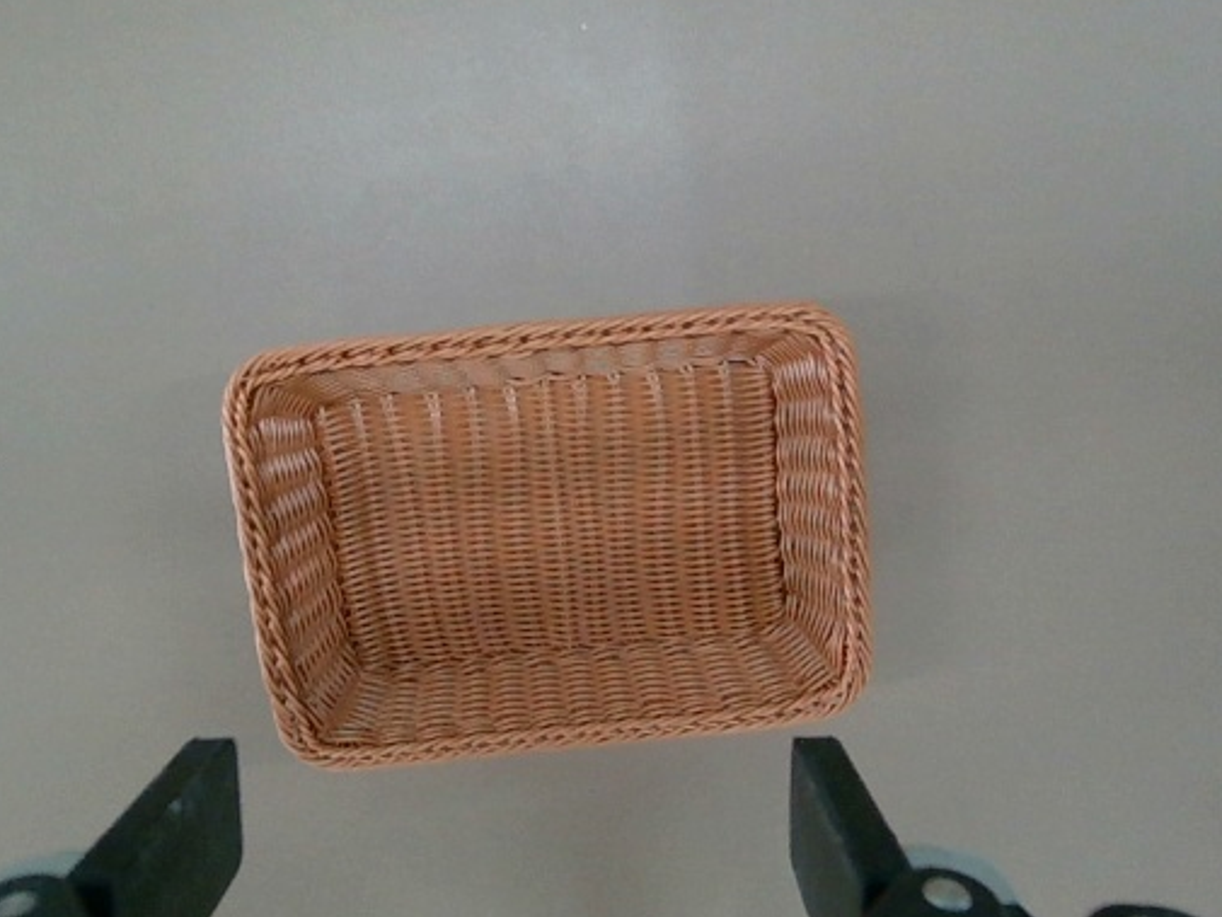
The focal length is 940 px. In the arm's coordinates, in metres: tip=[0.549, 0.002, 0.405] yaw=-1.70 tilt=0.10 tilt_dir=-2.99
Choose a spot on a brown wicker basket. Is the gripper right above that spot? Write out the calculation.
Brown wicker basket: at (548, 722)
Where the gripper would land: (539, 383)
Error right in the image ≈ 0.000 m
Error up in the image ≈ -0.191 m
Image right, in the arm's axes = (cos(yaw), sin(yaw)) = (cos(-1.70), sin(-1.70)) = (-0.129, -0.992)
Image up, in the arm's axes = (-sin(yaw), cos(yaw)) = (0.992, -0.129)
Move = error right × image right + error up × image up = 0.000 × (-0.129, -0.992) + (-0.191) × (0.992, -0.129) = (-0.189, 0.025) m
Goal = tip + move = (0.549, 0.002) + (-0.189, 0.025) = (0.360, 0.027) m
Length of the move = √((-0.189)² + 0.025²) = 0.191 m
Lined up (within 0.02 m)? 0.191 ≥ 0.02, so no
